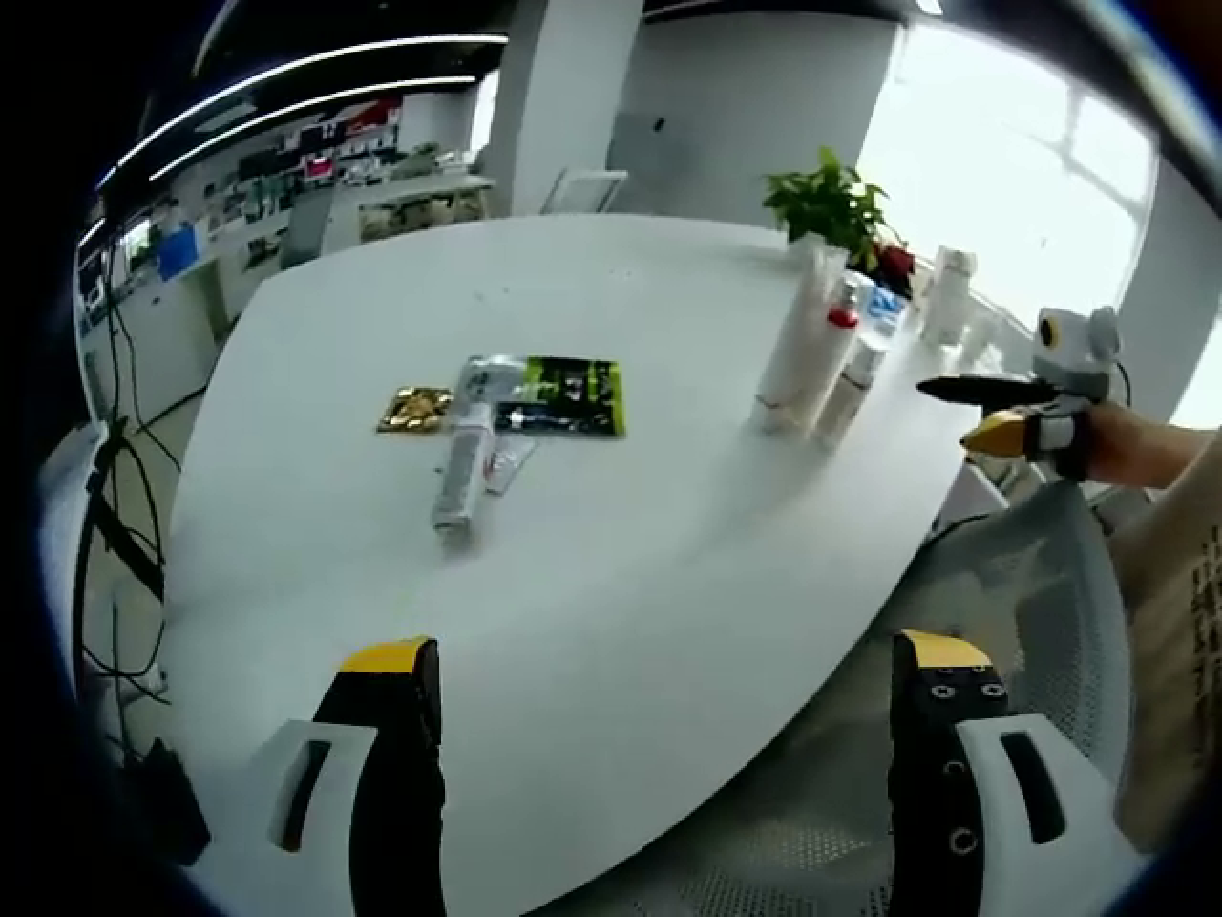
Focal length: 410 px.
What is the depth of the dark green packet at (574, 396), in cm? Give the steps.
True span ~ 10.2 cm
Edges: (513, 394), (621, 399)
Span in the image = sqrt((621 - 513)**2 + (399 - 394)**2) = 108 px
Distance from the camera = focal length * true span / span in the image = 410 * 10.2 / 108 = 38.7 cm
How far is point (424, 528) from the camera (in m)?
0.24
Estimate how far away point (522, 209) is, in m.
2.19
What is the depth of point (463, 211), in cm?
277.2
